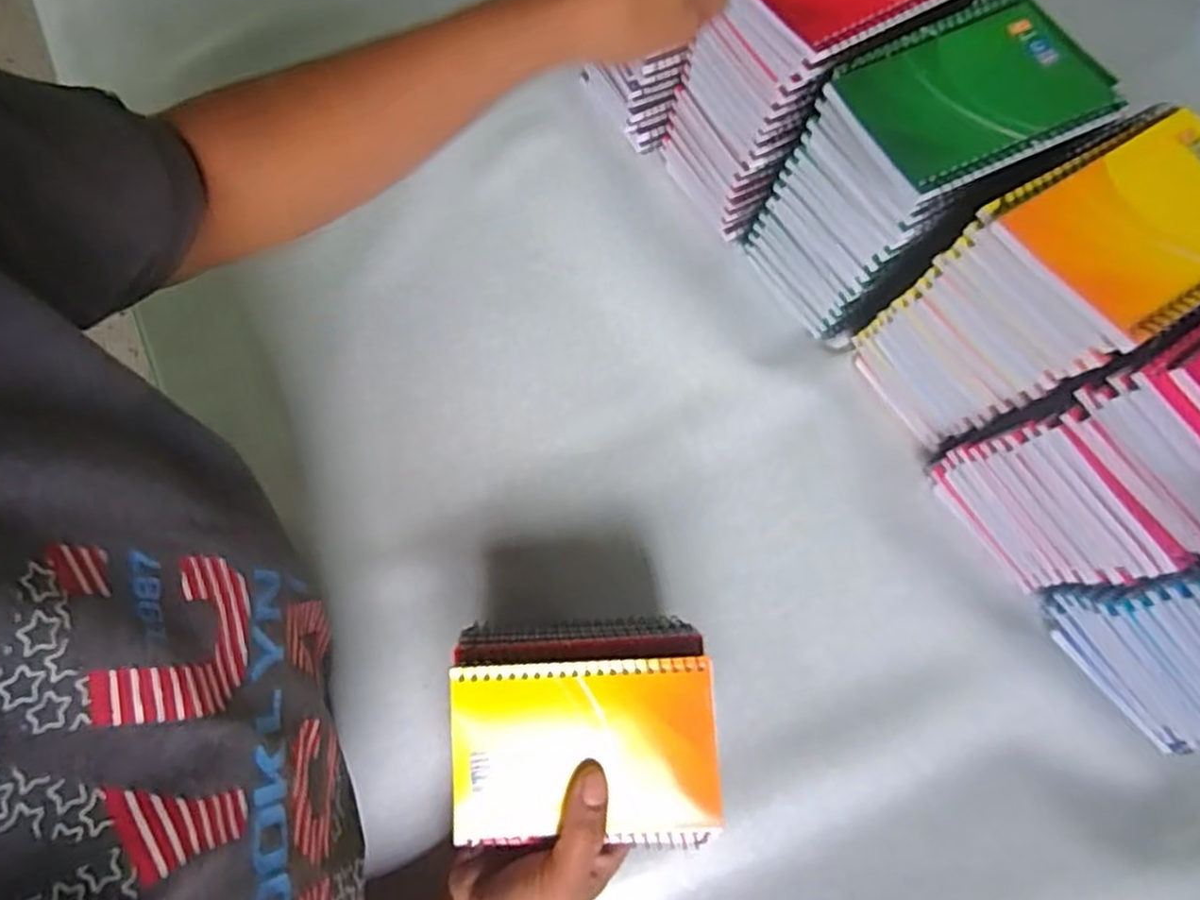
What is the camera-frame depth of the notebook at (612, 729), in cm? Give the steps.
Opposite edges: (450, 752), (719, 753)
Physical size across the view ≈ 13.3 cm
Apparent size = √((719 - 450)² + (753 - 752)²) = 269 px
Focal length ≈ 710 px
Distance from the camera = focal length × physical size / apparent size = 710 × 13.3 / 269 = 35.1 cm
